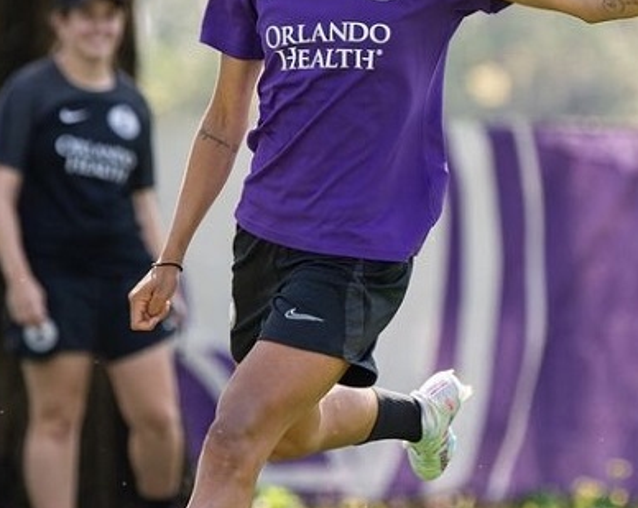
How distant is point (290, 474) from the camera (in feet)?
84.4

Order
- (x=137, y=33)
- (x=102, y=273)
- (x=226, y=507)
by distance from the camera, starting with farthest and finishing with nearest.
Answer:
(x=137, y=33), (x=102, y=273), (x=226, y=507)

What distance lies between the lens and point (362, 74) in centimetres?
1159

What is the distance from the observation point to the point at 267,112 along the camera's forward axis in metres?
11.9

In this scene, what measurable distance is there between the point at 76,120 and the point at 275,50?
6.79 m

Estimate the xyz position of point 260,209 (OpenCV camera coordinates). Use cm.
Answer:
(-15, -11, 1180)

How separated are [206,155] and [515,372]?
14229 millimetres

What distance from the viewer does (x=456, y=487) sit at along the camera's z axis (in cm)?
2612

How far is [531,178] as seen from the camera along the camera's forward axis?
2663 cm

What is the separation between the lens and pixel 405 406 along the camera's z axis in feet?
43.8

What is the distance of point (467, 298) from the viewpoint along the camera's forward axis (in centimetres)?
2633

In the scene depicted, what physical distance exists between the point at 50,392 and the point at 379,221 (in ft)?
22.4

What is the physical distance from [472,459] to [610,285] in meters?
1.42

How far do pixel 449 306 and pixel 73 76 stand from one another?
7.86 m

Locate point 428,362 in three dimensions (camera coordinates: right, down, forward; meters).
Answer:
(0.62, 0.62, 26.22)

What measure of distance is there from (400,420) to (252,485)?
2.15 m

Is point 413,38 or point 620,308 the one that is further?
point 620,308

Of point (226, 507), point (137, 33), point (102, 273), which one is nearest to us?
point (226, 507)

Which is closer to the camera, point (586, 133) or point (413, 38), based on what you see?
point (413, 38)

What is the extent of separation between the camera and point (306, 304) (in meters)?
11.4

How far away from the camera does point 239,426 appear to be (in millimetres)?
11077

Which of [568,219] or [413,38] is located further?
[568,219]

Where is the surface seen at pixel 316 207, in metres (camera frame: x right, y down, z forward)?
(-0.01, -0.12, 11.59)
